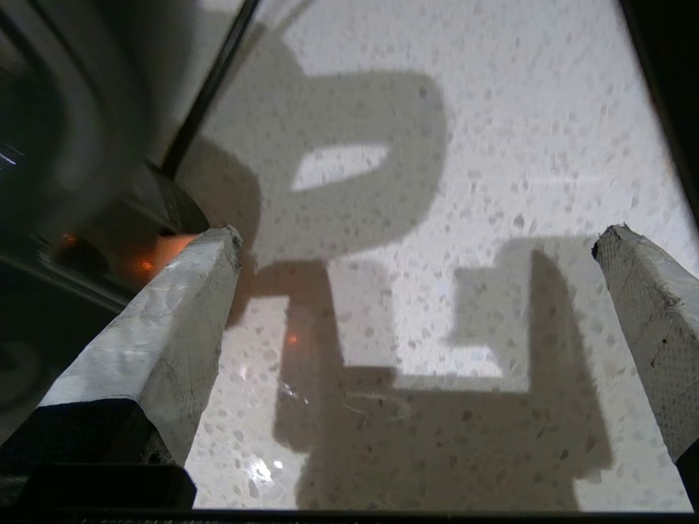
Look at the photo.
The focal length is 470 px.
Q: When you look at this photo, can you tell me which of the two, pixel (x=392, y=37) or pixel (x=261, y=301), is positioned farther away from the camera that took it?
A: Pixel (x=392, y=37).
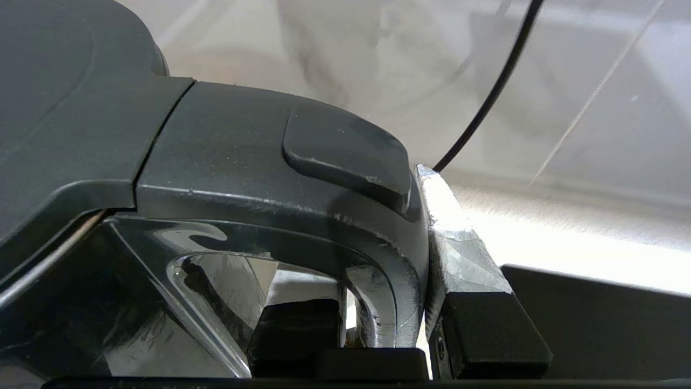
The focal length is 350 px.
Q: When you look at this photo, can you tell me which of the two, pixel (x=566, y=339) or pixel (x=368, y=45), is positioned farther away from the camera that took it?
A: Pixel (x=566, y=339).
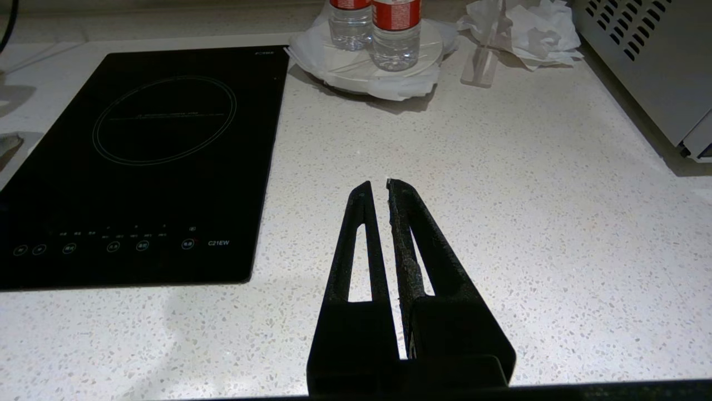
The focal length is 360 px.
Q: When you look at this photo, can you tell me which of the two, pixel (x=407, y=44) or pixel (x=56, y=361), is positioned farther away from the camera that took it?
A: Pixel (x=407, y=44).
